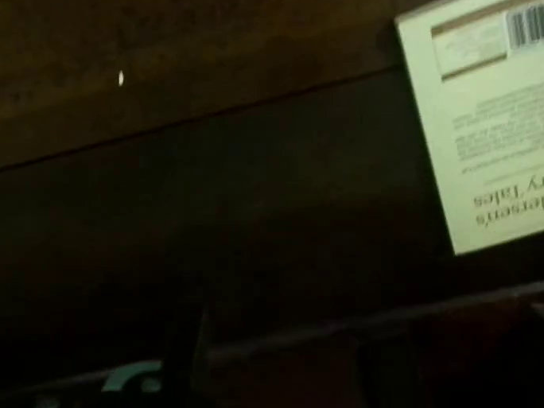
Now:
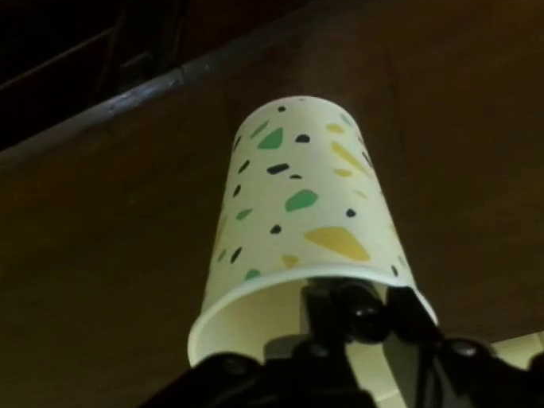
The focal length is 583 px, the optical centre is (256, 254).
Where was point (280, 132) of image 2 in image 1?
out of view
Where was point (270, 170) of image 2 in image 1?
out of view
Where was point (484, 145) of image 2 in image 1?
out of view
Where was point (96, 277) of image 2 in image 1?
out of view
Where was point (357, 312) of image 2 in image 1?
moved
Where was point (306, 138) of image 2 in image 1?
out of view
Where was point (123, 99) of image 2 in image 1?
out of view
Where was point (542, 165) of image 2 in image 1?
out of view
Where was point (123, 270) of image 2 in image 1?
out of view
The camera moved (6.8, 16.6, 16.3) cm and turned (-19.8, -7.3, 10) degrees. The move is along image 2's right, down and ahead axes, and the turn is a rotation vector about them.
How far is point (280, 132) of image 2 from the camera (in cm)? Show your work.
In image 1: out of view, so can't triangulate
Depth by eye ~ 23.3 cm
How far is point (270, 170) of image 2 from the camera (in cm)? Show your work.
In image 1: out of view, so can't triangulate
Depth by eye ~ 21.6 cm
